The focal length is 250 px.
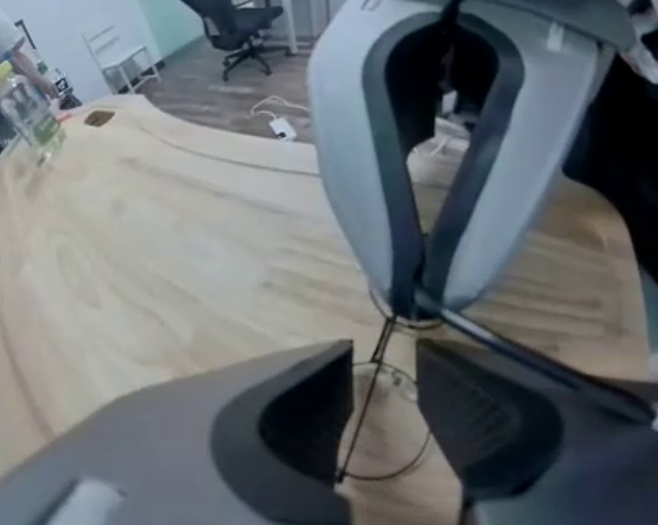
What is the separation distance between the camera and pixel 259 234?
180mm

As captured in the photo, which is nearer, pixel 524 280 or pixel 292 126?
pixel 524 280

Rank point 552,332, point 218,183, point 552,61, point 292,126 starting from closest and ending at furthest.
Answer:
1. point 552,61
2. point 552,332
3. point 218,183
4. point 292,126

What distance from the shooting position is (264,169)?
0.207m

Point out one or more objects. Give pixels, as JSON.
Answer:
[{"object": "pale wooden bench", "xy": [131, 254]}]

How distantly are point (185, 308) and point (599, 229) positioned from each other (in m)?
0.328

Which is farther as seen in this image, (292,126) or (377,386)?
(292,126)

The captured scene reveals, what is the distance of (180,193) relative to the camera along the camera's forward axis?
0.693 feet

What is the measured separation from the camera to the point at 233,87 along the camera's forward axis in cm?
176.0

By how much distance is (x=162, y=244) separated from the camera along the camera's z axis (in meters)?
0.190

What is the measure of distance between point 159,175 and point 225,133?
3.17 inches

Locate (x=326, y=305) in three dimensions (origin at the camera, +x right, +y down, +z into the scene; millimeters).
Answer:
(-2, 26, 152)

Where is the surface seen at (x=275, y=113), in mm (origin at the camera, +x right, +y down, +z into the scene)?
(-396, -990, 1507)

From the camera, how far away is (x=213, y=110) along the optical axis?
1647 mm

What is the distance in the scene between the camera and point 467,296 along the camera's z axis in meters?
0.066

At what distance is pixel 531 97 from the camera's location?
0.158 ft

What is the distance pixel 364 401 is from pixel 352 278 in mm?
71

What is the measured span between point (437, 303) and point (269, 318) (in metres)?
0.111
